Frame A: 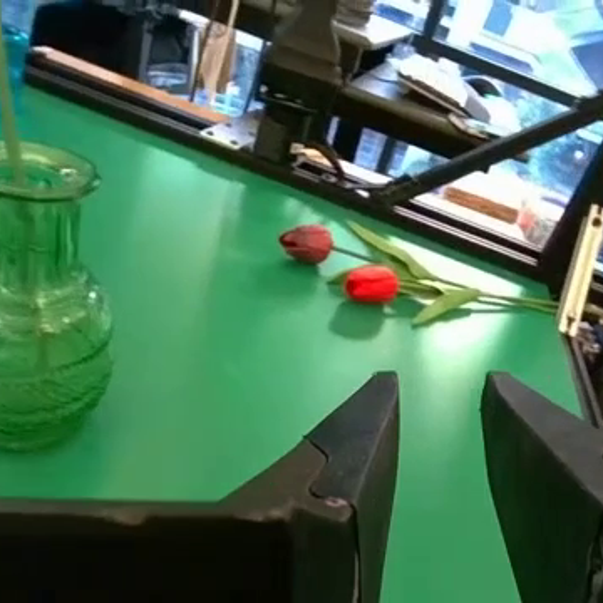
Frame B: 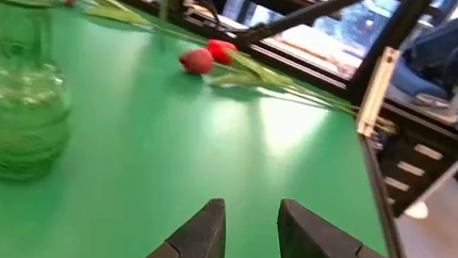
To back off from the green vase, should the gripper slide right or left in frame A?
right
